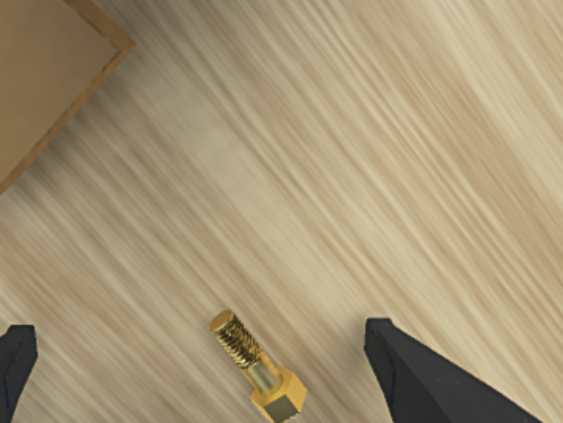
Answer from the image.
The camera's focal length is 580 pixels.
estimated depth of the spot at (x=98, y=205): 15 cm
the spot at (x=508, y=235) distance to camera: 16 cm
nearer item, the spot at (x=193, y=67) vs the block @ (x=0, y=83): The block @ (x=0, y=83)
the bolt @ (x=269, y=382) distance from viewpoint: 16 cm
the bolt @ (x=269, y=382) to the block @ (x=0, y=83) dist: 10 cm
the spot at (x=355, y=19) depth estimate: 14 cm
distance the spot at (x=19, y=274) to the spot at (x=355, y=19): 11 cm
